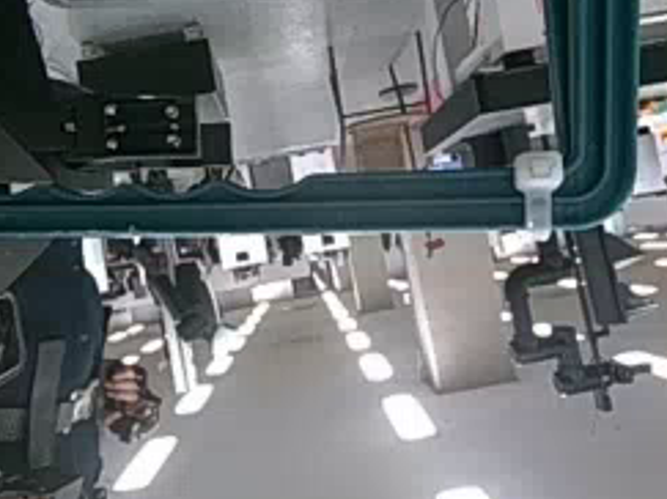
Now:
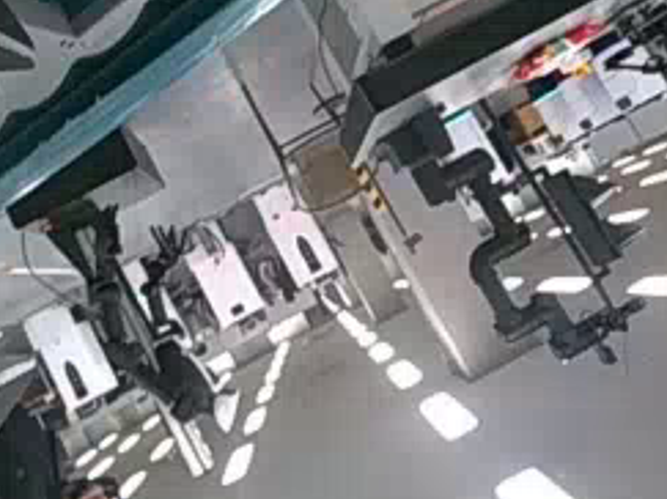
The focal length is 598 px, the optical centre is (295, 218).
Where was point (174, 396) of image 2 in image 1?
[183, 314]
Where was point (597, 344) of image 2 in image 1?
[598, 389]
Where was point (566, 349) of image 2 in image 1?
[568, 385]
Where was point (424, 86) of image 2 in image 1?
[533, 102]
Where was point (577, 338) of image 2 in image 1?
[583, 378]
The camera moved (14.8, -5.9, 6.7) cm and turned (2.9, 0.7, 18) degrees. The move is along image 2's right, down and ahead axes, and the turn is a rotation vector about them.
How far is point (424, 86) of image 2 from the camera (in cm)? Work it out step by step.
Match in image 1: (533, 102)
Lens distortion: small
Without the rotation = (533, 102) rotated by (-2.9, -0.7, -18) degrees = (480, 68)
Shift in x = 480 − 424 = 56 px
Pixels from centre = 480 − 295 = 185 px
Depth = (focal length × move right − pixels from centre × move ahead) ÷ shift = (598 × 14.8 − 185 × 6.7) ÷ 56 = (8850.4 − 1239.5) ÷ 56 = 7610.9 ÷ 56 = 135.9 cm
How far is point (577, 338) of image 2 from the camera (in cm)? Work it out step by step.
Match in image 1: (583, 378)
Lens distortion: small
Without the rotation = (583, 378) rotated by (-2.9, -0.7, -18) degrees = (617, 312)
Shift in x = 617 − 577 = 40 px
Pixels from centre = 617 − 295 = 322 px
Depth = (focal length × move right − pixels from centre × move ahead) ÷ shift = (598 × 14.8 − 322 × 6.7) ÷ 40 = (8850.4 − 2157.4) ÷ 40 = 6693 ÷ 40 = 167.3 cm
